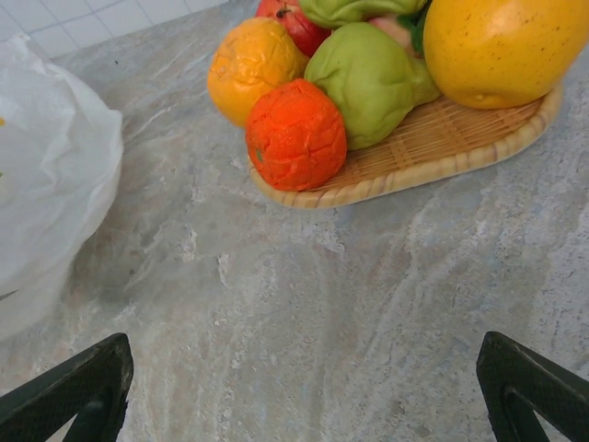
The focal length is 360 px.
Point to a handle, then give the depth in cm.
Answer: I can't tell, because I don't see any handle.
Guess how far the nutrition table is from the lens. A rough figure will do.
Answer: I can't find the nutrition table in this picture.
Before approaching the smooth green pear seen at (369,84), how far must I move horizontally and vertically to be lined up? A rough figure will do.
Answer: Right: 4 centimeters, up: 5 centimeters
Where in the image do you see the tray, and how far from the camera (in cm)?
Answer: (433,166), 20 centimeters
Find the pebbled red-orange fruit. Give the pixel, then the depth in cm.
Answer: (294,133), 19 centimeters
